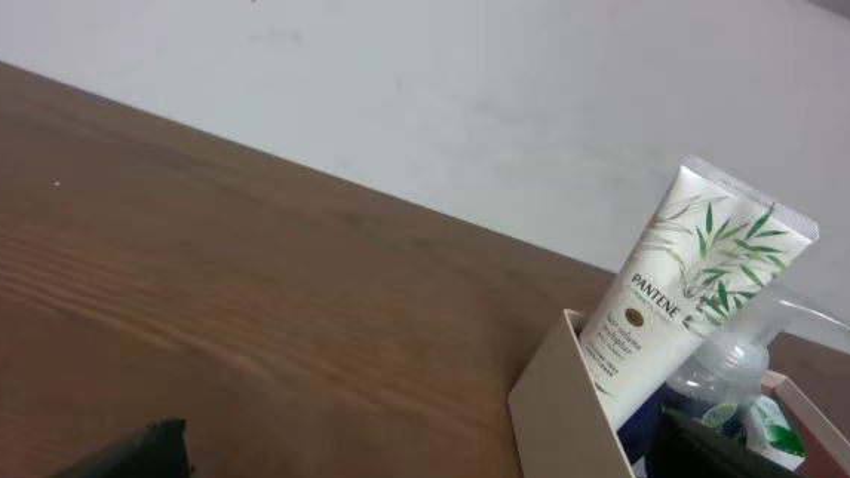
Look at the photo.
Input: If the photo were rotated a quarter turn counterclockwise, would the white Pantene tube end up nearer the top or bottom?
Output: top
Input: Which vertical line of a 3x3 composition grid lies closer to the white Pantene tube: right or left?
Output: right
